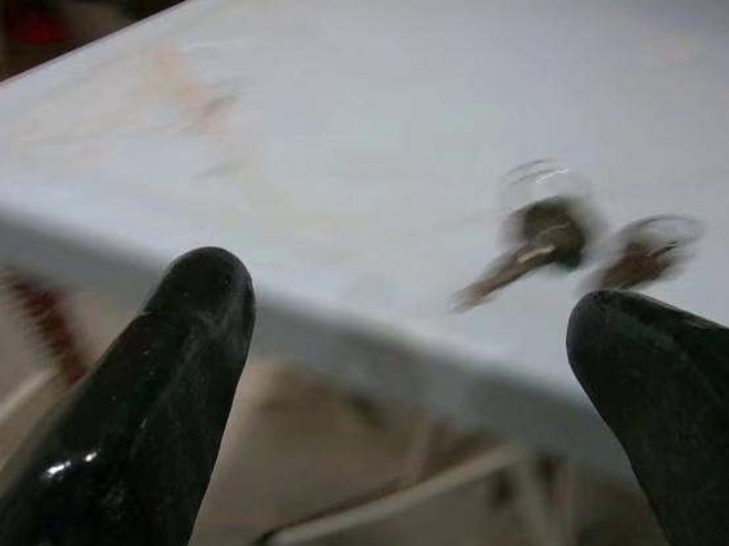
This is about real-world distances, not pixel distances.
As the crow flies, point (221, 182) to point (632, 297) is 21.1 cm.
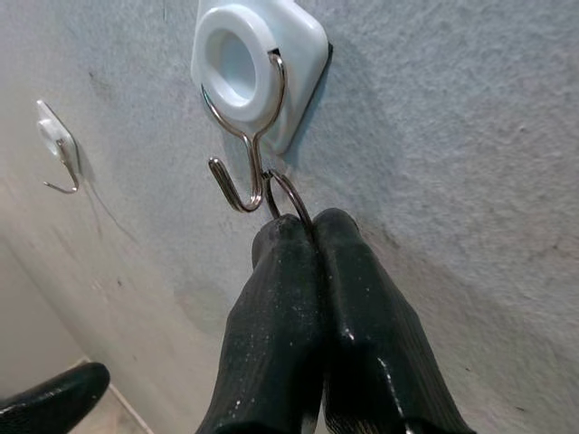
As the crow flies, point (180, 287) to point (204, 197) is 11.0 cm.
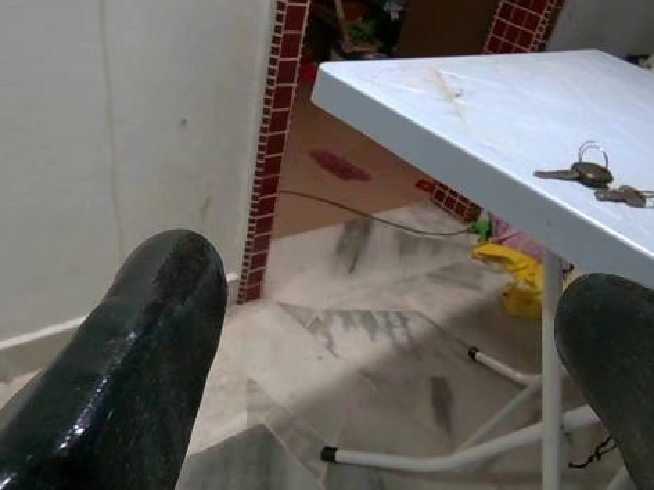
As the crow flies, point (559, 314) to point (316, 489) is 98.2 cm.
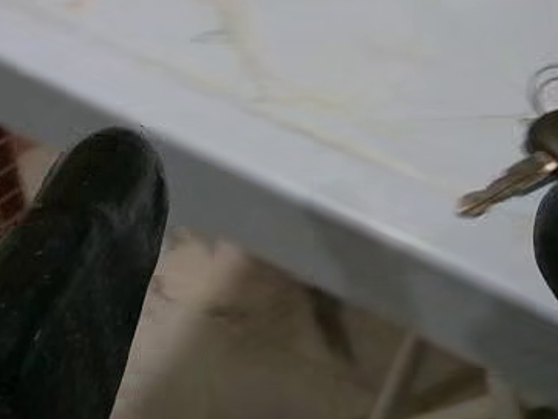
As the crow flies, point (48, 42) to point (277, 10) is 10.6 cm.
